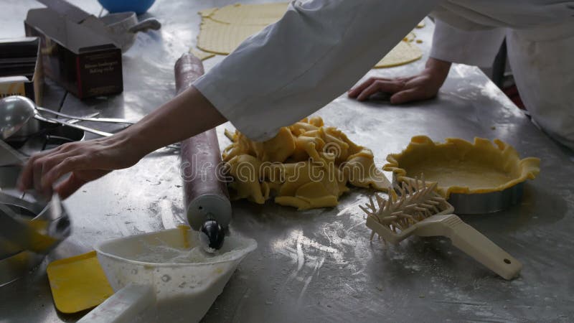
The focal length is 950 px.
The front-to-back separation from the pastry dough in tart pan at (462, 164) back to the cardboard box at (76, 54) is 0.24 m.
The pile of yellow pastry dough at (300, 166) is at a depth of 1.49 m.
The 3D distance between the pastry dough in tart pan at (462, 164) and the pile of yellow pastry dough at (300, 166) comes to 0.28 m.
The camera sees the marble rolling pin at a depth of 1.43 m.
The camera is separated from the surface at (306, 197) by 1.49 m.
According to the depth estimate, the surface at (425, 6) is 1.36 m from the camera.
